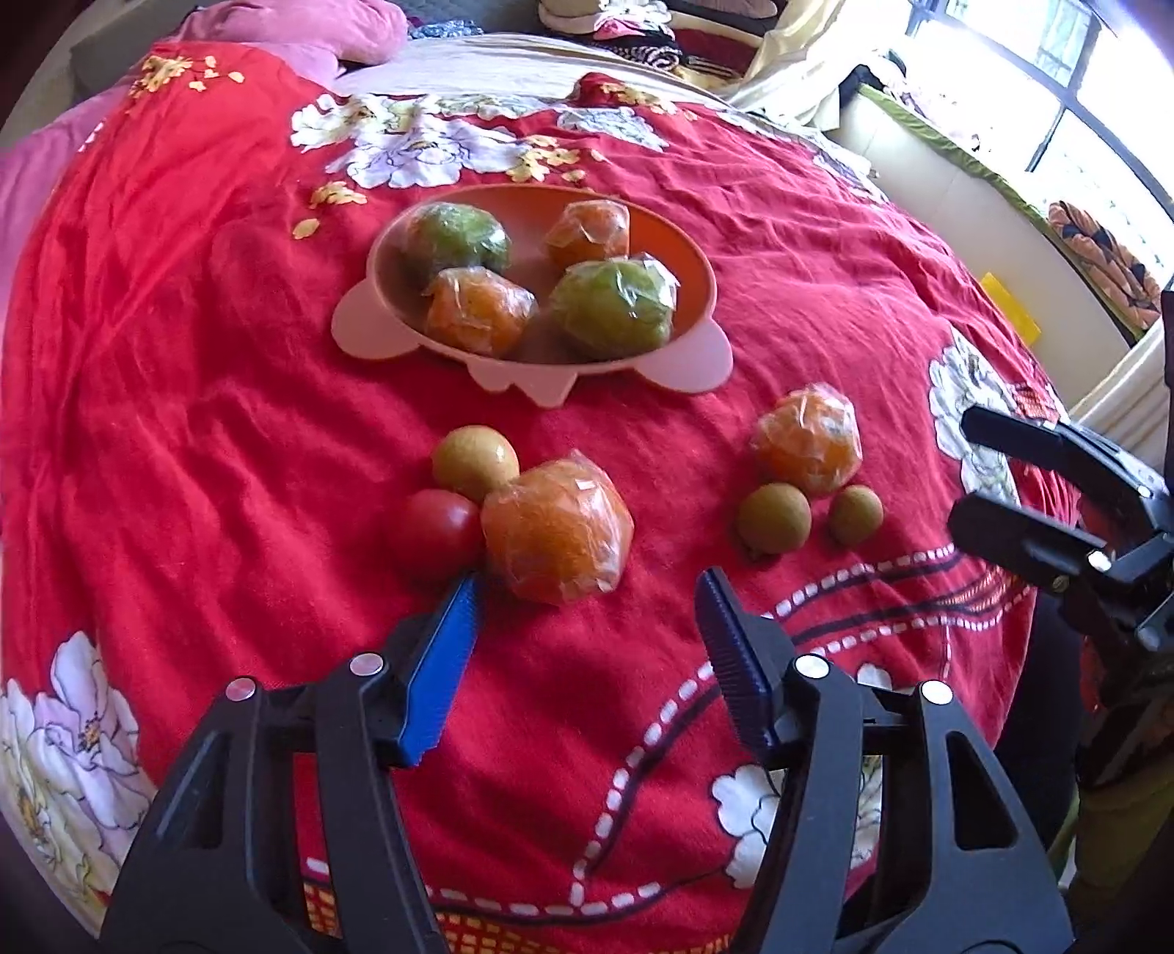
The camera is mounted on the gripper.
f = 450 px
is the pink plate at <664, 235> farther from the camera than the longan or closer? select one please
(a) farther (b) closer
-> a
Horizontally in the image, is the longan on the left or the right of the pink plate at <664, 235>?
(a) right (b) left
-> b
Hey, how would you shift the pink plate at <664, 235> so it ends up where the wrapped orange at <557, 531> is? Use the camera's left/right, up/down and forward/back.
(a) right: 5 centimeters, up: 14 centimeters, back: 10 centimeters (b) right: 5 centimeters, down: 14 centimeters, back: 10 centimeters (c) left: 5 centimeters, up: 14 centimeters, back: 10 centimeters (d) left: 5 centimeters, down: 14 centimeters, back: 10 centimeters
-> d
quick depth q: does the red tomato at <439, 531> need to go farther from the cam or closer to the cam to get to the pink plate at <664, 235>?
(a) closer (b) farther
-> b
Relative to the red tomato at <439, 531>, tell me if the pink plate at <664, 235> is right or left in the image.
(a) right (b) left
-> a
Is the wrapped orange at <557, 531> less wide than 2.2 centimeters?
(a) No (b) Yes
-> a
